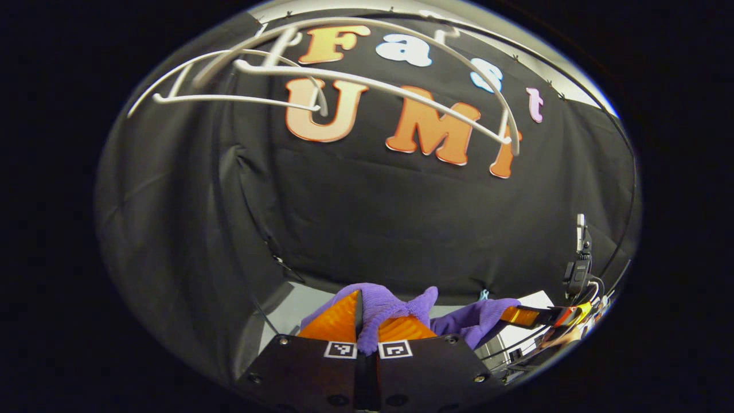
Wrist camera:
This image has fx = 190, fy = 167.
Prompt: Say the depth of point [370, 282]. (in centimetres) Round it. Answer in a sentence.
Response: I'd say 106 centimetres.

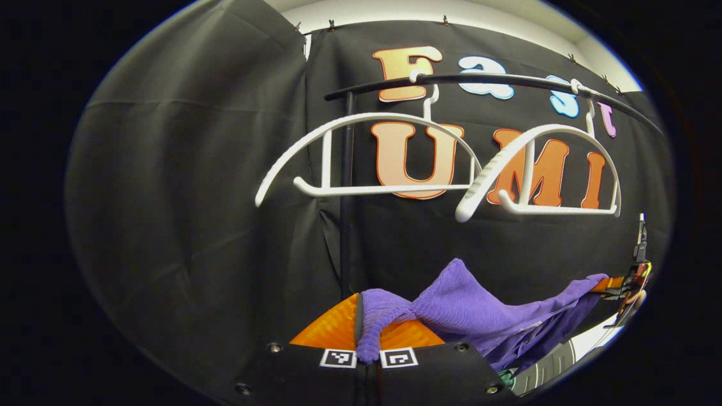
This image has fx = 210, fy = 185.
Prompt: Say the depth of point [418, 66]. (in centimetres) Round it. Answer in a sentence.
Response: I'd say 62 centimetres.

